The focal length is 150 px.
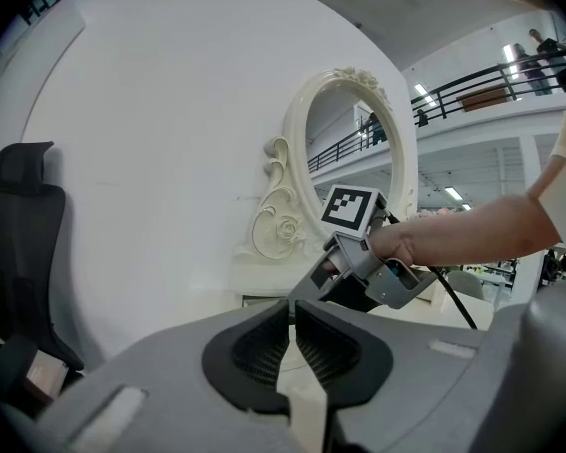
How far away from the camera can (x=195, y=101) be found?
12.31 inches

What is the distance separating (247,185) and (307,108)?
277 millimetres

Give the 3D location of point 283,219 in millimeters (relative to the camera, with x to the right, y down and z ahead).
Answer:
(1, -18, 376)

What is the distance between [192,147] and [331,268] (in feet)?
1.36

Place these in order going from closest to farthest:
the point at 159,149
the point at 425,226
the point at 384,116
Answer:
the point at 425,226, the point at 159,149, the point at 384,116

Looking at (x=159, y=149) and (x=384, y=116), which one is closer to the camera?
(x=159, y=149)

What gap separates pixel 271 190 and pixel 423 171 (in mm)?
3952

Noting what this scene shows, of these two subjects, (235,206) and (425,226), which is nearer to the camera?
(425,226)

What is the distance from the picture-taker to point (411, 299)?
11.9 centimetres

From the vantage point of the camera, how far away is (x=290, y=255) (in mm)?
395

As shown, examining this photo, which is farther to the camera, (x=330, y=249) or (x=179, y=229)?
(x=179, y=229)

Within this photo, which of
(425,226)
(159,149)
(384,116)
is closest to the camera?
(425,226)

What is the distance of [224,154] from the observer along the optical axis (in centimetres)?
35.6

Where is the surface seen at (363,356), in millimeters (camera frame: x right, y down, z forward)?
(28, 47, 40)

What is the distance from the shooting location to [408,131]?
557mm

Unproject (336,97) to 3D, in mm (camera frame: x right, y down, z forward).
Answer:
(188, -469, 427)

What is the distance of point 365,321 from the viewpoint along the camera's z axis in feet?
0.21

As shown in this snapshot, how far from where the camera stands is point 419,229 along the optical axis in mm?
134

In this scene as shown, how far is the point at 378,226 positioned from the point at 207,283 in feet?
1.34

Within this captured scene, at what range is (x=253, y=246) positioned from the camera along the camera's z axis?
1.182 feet

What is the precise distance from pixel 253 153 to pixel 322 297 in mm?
372

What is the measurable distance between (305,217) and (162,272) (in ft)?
1.35

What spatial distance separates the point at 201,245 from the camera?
1.180 feet
